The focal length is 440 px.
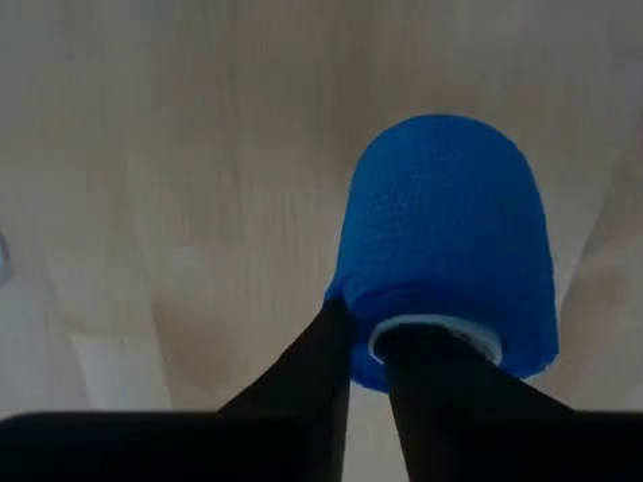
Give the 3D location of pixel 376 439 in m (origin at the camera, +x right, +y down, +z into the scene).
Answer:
(0.029, 0.105, 0.228)

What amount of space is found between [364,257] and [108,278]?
141 millimetres

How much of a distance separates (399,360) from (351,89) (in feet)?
0.31

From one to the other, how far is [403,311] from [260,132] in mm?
93

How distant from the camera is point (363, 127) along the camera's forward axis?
0.15m

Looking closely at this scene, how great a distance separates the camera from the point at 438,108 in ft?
0.47

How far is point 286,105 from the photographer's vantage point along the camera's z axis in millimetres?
147

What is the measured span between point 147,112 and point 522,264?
0.13 metres

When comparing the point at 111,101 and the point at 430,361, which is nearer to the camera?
the point at 430,361

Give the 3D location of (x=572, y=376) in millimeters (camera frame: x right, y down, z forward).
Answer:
(115, 62, 196)

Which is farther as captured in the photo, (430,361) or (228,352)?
(228,352)

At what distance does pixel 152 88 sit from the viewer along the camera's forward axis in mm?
148

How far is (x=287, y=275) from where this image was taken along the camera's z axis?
18.2cm

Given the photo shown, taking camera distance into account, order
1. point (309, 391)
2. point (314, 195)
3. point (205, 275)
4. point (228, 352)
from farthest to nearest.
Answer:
point (228, 352) → point (205, 275) → point (314, 195) → point (309, 391)

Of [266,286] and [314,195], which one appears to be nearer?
[314,195]

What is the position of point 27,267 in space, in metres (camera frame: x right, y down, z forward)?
(-0.128, 0.011, 0.189)

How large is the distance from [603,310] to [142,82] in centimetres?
19.8

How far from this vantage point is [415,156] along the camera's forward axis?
0.10m

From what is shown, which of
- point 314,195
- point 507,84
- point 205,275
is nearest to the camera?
point 507,84

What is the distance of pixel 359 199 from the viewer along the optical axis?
4.15 inches

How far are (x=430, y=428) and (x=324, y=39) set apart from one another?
0.12 m

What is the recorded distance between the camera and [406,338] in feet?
0.28

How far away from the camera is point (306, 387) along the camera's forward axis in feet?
0.21
